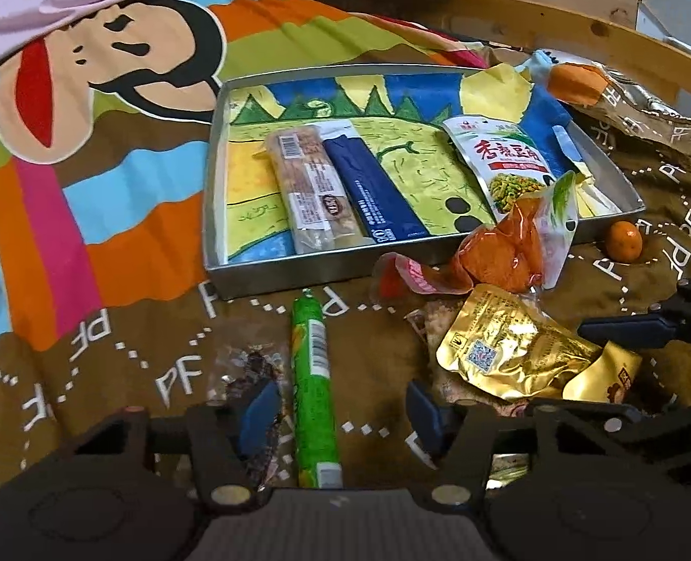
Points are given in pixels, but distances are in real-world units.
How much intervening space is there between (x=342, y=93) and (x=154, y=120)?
197mm

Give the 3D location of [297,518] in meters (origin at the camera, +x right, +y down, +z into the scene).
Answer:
(-0.008, 0.039, 0.052)

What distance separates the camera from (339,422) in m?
0.167

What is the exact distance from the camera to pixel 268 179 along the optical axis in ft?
0.971

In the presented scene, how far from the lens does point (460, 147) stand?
0.301m

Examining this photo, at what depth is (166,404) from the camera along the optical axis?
16.9 centimetres

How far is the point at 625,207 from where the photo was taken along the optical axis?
26.4 centimetres

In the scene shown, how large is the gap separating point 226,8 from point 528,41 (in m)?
0.464

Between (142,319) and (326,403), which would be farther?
(142,319)

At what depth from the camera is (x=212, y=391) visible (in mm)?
172

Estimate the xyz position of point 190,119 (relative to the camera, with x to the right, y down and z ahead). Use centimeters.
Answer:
(-14.6, -15.5, 31.2)

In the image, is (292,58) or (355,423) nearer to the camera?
(355,423)

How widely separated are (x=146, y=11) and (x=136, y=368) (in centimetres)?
45.0

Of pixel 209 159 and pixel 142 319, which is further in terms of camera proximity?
pixel 209 159

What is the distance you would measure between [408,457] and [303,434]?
0.161 feet

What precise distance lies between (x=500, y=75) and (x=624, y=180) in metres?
0.200

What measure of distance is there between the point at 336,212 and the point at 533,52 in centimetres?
41.8

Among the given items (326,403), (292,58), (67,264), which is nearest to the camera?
(326,403)

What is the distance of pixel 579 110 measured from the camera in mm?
324

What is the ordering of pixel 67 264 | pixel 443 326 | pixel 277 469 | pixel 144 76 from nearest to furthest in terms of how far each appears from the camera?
pixel 277 469 → pixel 443 326 → pixel 67 264 → pixel 144 76

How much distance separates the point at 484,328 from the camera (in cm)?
17.0

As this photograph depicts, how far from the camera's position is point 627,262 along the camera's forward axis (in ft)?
0.756

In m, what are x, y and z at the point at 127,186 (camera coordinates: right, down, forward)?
(-0.170, -0.075, 0.253)
